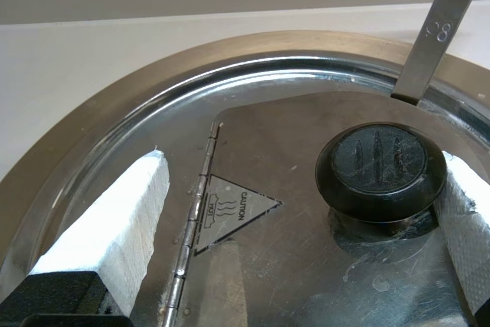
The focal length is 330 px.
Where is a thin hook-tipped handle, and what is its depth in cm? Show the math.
Location: (434, 49)
Opposite edges: (417, 37), (445, 51)
Size in pixels = √((445 − 417)² + (51 − 37)²) = 31 px
Actual size ≈ 1.5 cm
Depth = focal length × actual size ÷ size in pixels = 330 × 1.5 ÷ 31 = 16.0 cm
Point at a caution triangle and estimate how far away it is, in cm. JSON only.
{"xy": [232, 210], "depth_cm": 13.4}
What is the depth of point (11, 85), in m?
0.22
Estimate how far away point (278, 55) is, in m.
0.20
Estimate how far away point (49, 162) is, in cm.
16.9
